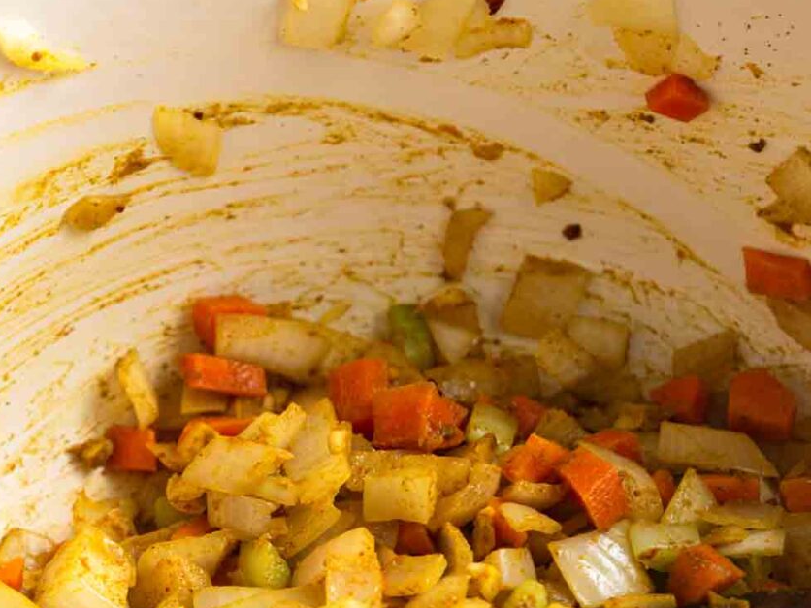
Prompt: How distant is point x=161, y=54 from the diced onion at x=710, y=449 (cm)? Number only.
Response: 10.5

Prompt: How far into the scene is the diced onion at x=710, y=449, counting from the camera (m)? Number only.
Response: 0.401

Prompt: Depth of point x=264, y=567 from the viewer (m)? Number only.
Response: 0.390

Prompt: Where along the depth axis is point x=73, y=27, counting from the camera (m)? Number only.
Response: 0.372

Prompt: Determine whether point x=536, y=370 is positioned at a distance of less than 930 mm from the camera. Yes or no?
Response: Yes

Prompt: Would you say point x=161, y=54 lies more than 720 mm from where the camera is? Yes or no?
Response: No

